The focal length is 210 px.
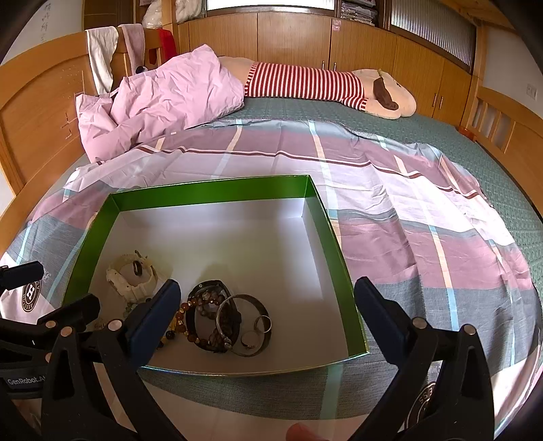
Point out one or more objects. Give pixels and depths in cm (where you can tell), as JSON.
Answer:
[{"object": "white floor", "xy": [249, 246], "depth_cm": 25.9}, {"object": "metal bangle", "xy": [251, 325]}, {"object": "striped plush toy", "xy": [322, 84], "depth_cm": 73.9}, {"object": "crumpled pink quilt", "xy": [163, 98], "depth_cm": 46.9}, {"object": "white watch", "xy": [130, 277], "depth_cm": 21.7}]

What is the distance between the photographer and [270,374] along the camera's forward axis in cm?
10.5

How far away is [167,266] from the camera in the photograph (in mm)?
235

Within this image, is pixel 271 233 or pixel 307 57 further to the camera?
pixel 307 57

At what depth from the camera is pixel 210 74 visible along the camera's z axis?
1.697 ft

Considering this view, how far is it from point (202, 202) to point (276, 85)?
0.75 metres

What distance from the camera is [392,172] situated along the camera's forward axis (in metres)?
0.39

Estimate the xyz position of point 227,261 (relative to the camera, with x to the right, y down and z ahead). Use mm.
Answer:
(-49, 48, 244)

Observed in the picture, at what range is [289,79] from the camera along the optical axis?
2.430 feet

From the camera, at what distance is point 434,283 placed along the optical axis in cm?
20.9

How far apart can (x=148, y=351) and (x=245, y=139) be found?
486 millimetres

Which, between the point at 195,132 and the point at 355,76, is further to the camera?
the point at 355,76

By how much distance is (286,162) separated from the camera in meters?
0.40

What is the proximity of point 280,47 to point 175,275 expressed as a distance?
1123 millimetres

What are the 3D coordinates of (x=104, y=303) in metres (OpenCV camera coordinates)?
(-0.209, 0.105, 0.189)

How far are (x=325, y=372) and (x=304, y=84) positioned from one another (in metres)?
0.94

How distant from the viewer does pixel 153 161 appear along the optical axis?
1.349 ft

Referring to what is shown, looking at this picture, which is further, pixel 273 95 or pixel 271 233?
pixel 273 95
